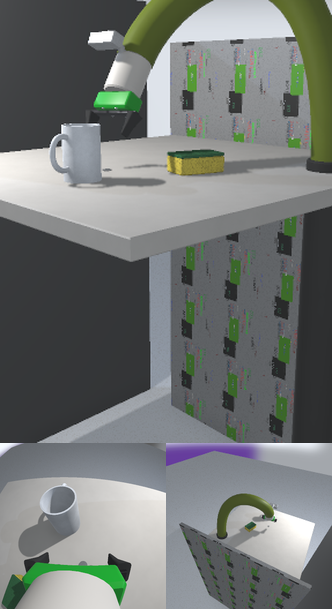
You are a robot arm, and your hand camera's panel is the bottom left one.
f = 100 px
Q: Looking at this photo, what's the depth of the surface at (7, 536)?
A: 9.8 in
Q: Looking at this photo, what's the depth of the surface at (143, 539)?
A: 9.0 in
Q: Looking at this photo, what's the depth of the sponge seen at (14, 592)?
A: 6.0 in
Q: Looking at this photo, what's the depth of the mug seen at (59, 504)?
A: 9.0 in
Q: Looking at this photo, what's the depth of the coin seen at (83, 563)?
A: 8.3 in
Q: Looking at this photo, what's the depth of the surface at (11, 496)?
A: 12.5 in
